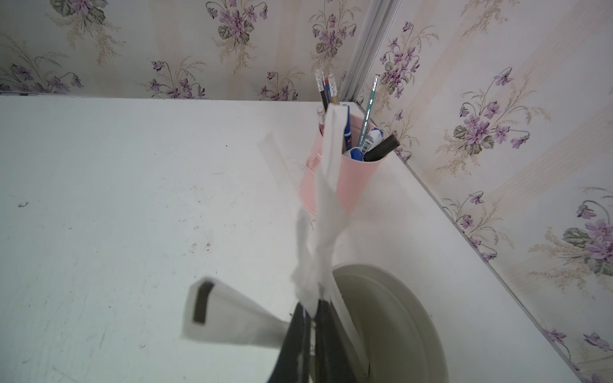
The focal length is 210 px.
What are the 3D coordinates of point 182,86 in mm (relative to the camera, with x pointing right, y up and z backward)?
(-275, 208, -465)

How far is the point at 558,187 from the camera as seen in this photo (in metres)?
0.30

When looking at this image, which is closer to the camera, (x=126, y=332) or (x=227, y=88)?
(x=126, y=332)

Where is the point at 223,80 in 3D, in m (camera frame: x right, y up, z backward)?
(-0.195, 0.233, -0.488)

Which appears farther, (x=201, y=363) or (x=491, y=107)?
(x=491, y=107)

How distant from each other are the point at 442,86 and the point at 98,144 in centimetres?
58.1

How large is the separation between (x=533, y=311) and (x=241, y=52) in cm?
68.3

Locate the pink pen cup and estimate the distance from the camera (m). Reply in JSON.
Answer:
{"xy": [358, 179], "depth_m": 0.260}

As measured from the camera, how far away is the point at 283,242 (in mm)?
282

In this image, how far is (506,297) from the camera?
1.054 ft

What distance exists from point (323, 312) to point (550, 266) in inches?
16.65

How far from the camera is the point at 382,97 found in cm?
54.5

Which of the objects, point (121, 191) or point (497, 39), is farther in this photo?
point (497, 39)

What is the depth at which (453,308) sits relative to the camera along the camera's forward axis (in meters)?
0.29

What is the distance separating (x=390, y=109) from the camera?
1.739ft

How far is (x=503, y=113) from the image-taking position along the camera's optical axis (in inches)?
13.50

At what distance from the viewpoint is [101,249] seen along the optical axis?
0.22 meters

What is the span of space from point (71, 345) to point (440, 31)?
2.117 feet
